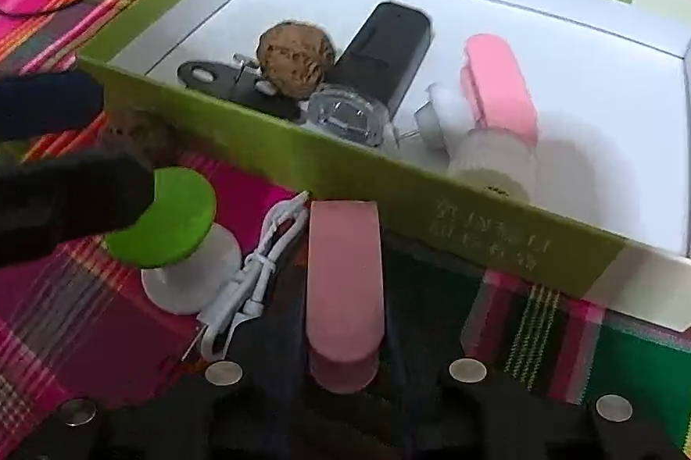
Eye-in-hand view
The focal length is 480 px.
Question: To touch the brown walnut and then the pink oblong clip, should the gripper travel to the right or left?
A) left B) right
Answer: B

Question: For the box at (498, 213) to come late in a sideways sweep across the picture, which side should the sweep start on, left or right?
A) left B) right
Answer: A

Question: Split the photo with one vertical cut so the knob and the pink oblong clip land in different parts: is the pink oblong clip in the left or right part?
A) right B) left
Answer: A

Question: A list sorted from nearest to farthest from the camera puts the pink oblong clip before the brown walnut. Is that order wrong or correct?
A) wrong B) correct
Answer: B

